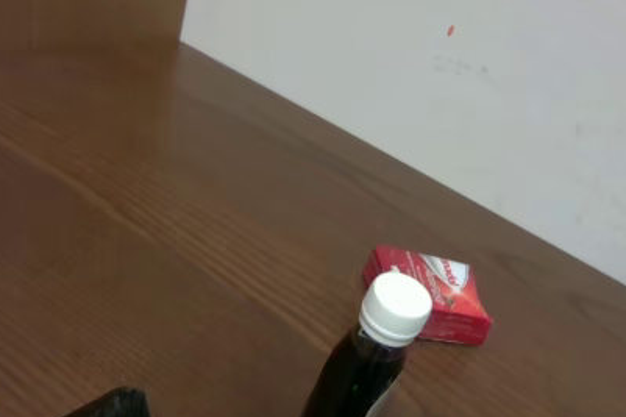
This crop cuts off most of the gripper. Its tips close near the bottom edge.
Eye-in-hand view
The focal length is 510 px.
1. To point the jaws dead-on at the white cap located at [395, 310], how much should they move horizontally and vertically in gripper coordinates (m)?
In the gripper's frame, pointing the fingers straight at the white cap located at [395, 310] calls for a shift of 0.007 m right and 0.053 m down.
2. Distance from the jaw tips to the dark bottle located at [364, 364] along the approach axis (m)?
Looks like 0.108 m.
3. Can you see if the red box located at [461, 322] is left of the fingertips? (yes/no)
No
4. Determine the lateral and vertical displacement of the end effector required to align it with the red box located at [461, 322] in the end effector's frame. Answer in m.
To center the red box located at [461, 322] on the tool axis, the gripper moves 0.060 m right and 0.153 m down.
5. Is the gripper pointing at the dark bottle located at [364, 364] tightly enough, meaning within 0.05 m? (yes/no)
No
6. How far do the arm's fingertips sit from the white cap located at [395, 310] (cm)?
About 12.2 cm from the white cap located at [395, 310].
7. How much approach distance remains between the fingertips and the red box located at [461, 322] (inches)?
Still 9.3 in.
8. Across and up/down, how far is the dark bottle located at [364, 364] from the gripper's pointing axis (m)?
To line the gripper up with the dark bottle located at [364, 364] in its own frame, it should move 0.006 m left and 0.082 m down.
